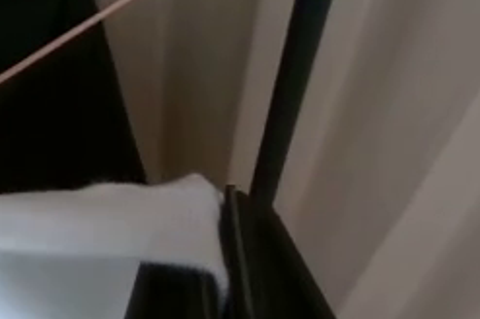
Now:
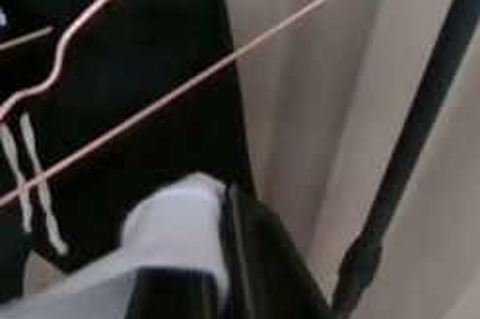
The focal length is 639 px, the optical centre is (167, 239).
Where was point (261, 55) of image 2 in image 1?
[140, 24]
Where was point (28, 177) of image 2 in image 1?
out of view
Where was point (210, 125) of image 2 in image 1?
[83, 102]
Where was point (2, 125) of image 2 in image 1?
out of view
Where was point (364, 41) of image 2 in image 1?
[245, 4]
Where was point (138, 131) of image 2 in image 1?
out of view
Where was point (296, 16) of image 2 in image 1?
out of view
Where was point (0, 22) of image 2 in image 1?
out of view
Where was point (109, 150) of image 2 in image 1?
out of view
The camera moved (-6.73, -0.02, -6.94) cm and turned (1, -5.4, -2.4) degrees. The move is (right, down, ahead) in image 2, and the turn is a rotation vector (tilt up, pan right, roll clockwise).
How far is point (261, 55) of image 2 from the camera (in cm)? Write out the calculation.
Match in image 1: (140, 24)
Lens distortion: small
Without the rotation = (140, 24) rotated by (-1, 5.4, 2.4) degrees = (209, 36)
Parallax in x = 209 − 261 = -52 px
Pixels from centre = 209 − 167 = 42 px
Depth = (focal length × move right − pixels from centre × move ahead) ÷ parallax = (639 × (-6.73) − 42 × (-6.94)) ÷ (-52) = (-4300.47 − (-291.48)) ÷ (-52) = -4008.99 ÷ (-52) = 77.1 cm
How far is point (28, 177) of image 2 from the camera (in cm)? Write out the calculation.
Match in image 1: out of view, so can't triangulate
Depth ≈ 59.0 cm
